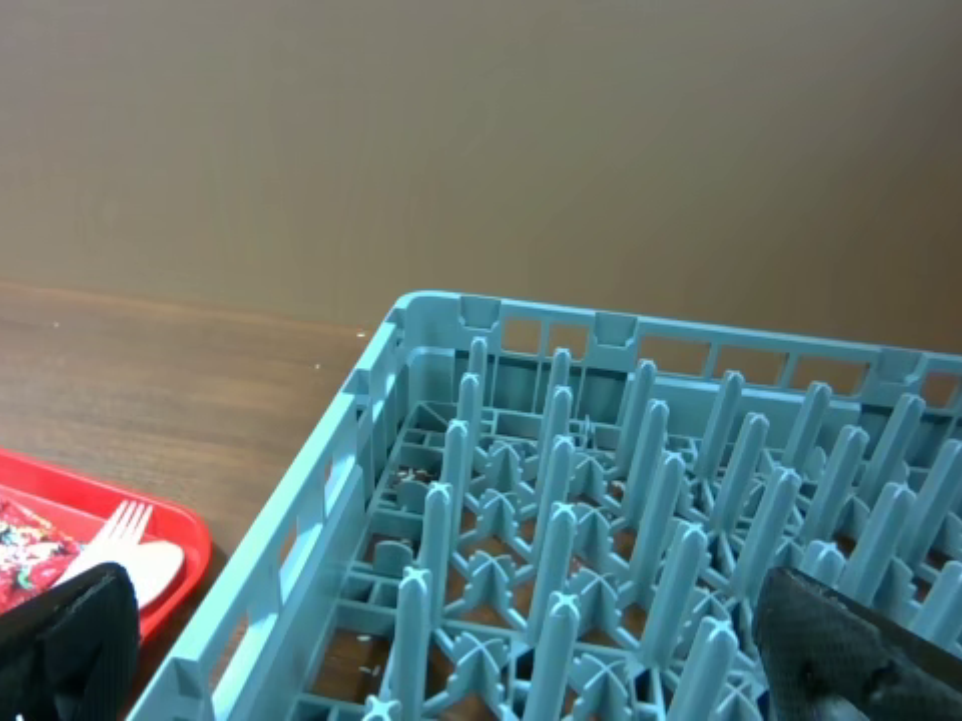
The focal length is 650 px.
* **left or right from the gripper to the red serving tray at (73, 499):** left
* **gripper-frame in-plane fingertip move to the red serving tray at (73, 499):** left 8.6 inches and down 6.3 inches
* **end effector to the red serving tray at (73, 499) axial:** 9.3 inches
